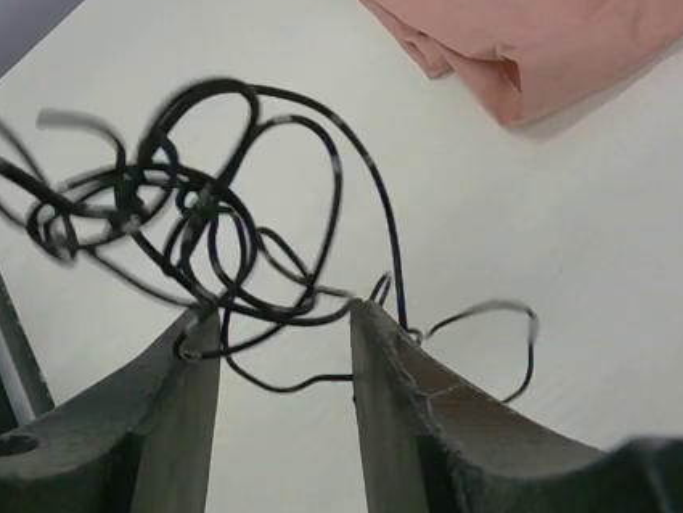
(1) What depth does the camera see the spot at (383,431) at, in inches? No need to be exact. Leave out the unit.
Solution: 4
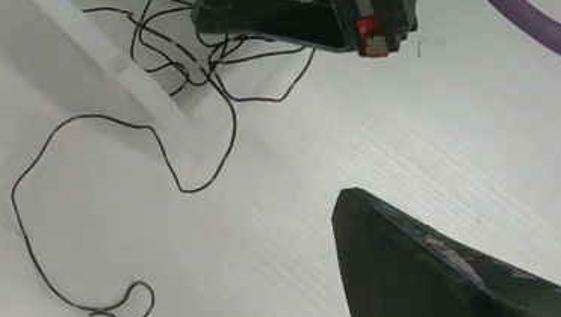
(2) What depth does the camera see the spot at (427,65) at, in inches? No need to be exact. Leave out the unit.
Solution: 15
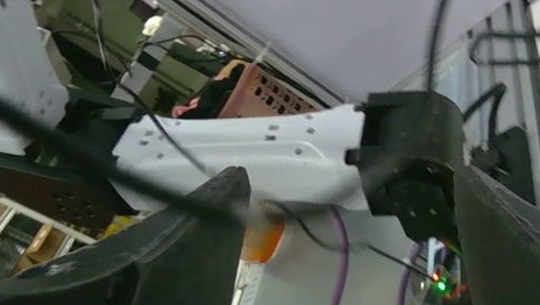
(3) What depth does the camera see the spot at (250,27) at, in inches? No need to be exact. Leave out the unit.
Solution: 28
